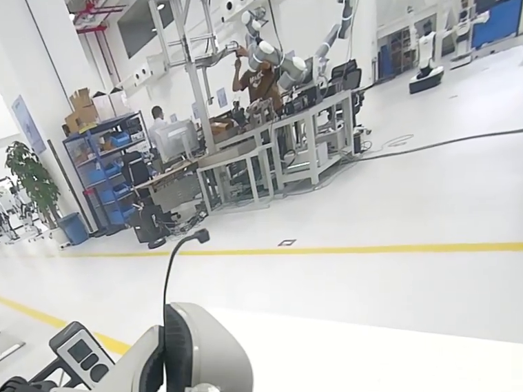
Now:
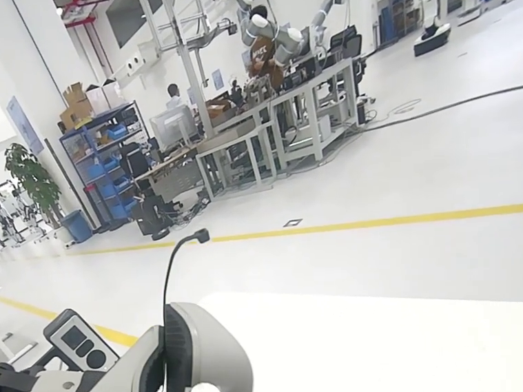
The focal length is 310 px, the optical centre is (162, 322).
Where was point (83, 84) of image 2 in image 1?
[90, 90]
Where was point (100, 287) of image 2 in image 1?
[92, 291]
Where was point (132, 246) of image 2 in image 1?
[128, 252]
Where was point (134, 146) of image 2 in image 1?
[136, 155]
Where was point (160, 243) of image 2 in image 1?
[156, 252]
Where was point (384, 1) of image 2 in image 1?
[384, 39]
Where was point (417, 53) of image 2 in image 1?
[412, 91]
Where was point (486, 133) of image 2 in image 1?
[473, 172]
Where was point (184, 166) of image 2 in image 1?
[184, 178]
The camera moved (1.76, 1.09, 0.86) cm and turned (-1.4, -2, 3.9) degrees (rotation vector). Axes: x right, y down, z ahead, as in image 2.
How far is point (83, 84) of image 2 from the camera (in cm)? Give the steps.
Match in image 1: (90, 90)
Lens distortion: small
Without the rotation = (90, 90) rotated by (1.4, 2, -3.9) degrees = (84, 85)
Shift in x = 84 - 83 = 1 px, too small to triangulate
Depth ≈ 502.8 cm
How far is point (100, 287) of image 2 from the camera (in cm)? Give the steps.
Match in image 1: (92, 291)
Lens distortion: small
Without the rotation = (92, 291) rotated by (1.4, 2, -3.9) degrees = (101, 288)
Shift in x = 101 - 100 = 1 px, too small to triangulate
Depth ≈ 336.4 cm
